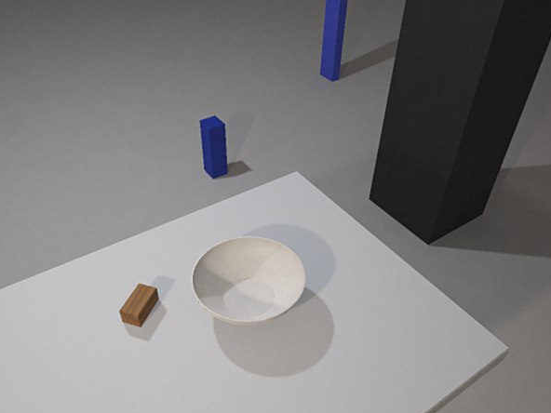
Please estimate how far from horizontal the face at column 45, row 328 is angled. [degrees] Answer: approx. 0 degrees
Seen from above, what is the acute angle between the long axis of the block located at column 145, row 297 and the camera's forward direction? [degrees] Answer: approx. 17 degrees
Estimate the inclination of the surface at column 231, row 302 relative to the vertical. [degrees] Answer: approx. 89 degrees
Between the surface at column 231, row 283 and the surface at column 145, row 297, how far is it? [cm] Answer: approx. 12.9 cm
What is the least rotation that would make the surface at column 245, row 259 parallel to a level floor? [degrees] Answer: approx. 42 degrees
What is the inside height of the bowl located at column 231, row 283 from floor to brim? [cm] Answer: approx. 4.7 cm
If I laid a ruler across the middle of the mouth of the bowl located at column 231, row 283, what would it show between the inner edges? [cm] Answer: approx. 15.9 cm
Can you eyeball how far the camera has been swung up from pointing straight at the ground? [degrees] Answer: approx. 50 degrees
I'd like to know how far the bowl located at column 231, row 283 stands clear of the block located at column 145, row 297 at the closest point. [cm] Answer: approx. 5.7 cm
